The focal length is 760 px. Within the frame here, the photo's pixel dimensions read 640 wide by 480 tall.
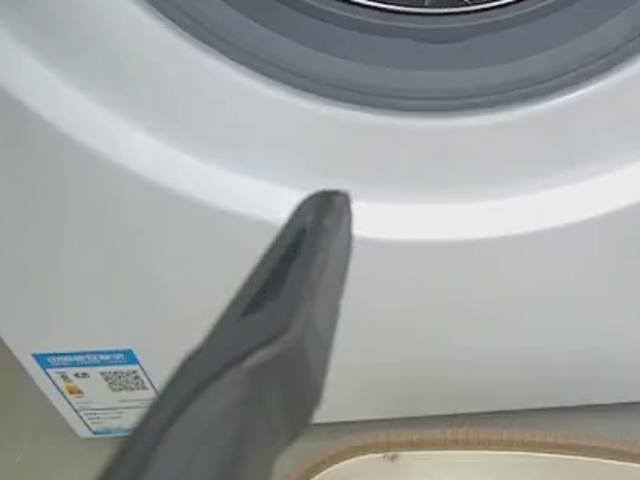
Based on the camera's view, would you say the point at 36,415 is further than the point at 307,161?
Yes

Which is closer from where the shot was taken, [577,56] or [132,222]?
[577,56]

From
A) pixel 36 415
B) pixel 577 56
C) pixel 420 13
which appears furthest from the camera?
pixel 36 415

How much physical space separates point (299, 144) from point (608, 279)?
21.1 centimetres

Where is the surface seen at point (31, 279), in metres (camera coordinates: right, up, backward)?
(-0.170, -0.023, -0.520)

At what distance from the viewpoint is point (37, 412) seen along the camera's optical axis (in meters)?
0.732

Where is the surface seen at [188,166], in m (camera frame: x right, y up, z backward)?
(-0.071, 0.041, -0.453)

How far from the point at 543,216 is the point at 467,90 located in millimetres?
94

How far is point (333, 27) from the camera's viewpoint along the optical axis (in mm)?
439

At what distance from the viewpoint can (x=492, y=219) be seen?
0.448 metres

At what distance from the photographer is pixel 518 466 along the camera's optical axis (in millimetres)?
451

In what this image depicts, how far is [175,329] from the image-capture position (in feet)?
1.783

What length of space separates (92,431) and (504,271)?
14.14 inches

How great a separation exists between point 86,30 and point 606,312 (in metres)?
0.351

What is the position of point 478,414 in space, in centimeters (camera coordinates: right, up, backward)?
(12.7, -14.4, -62.3)

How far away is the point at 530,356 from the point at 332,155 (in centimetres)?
21.6

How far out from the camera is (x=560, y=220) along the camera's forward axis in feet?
1.420

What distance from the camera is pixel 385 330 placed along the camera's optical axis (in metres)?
0.526

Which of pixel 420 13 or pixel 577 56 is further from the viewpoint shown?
pixel 420 13

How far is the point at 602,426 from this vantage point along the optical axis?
588mm

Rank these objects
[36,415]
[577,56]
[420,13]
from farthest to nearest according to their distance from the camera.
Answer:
[36,415]
[420,13]
[577,56]

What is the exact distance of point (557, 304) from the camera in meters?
0.488

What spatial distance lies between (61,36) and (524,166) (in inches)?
9.86
